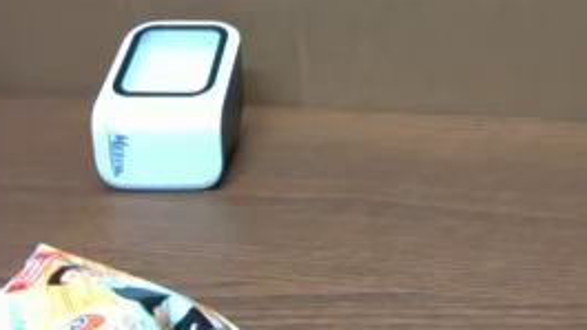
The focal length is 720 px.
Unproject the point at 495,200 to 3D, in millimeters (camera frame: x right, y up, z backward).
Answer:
(141, -25, -486)

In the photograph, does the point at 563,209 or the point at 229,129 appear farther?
the point at 229,129

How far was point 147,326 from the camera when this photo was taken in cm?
31.7

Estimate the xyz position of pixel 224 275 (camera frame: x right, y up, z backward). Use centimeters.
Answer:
(-3.7, -6.5, -43.9)

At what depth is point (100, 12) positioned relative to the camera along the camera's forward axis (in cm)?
67.2

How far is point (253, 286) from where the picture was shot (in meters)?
0.427

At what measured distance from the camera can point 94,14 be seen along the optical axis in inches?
26.60

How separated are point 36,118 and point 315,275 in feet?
1.152

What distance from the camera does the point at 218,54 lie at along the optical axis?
0.550 metres

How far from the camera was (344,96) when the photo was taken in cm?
64.6

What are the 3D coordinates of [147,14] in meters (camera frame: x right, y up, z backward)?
(-0.124, 0.133, -0.661)

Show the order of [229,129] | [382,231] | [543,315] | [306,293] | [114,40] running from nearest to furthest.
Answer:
[543,315] → [306,293] → [382,231] → [229,129] → [114,40]

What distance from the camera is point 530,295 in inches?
15.44

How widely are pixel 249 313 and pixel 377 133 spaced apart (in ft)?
0.780

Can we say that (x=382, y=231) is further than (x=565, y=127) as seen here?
No

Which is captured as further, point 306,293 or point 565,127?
point 565,127

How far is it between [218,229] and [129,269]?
61 millimetres

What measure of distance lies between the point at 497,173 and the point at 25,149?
37.2cm

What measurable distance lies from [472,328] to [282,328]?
0.101m

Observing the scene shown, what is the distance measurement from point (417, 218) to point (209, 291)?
0.142 metres

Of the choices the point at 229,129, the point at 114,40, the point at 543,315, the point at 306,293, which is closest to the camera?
the point at 543,315

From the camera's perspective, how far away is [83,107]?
692 millimetres

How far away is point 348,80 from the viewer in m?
0.638
